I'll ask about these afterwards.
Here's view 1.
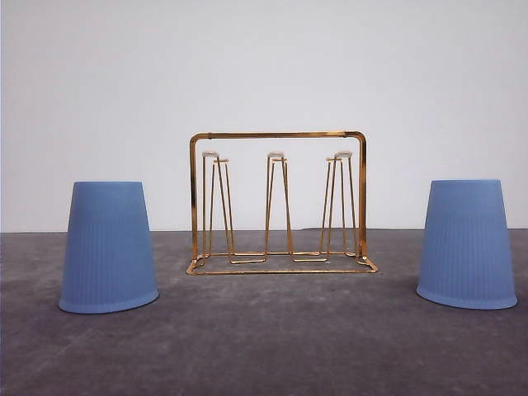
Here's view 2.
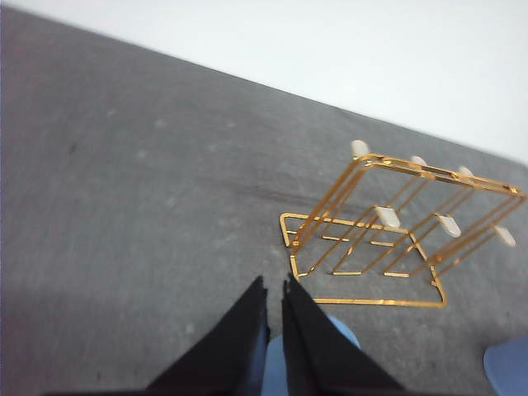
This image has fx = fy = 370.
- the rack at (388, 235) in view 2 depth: 578 mm
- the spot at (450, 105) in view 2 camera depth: 846 mm
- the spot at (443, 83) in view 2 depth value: 801 mm
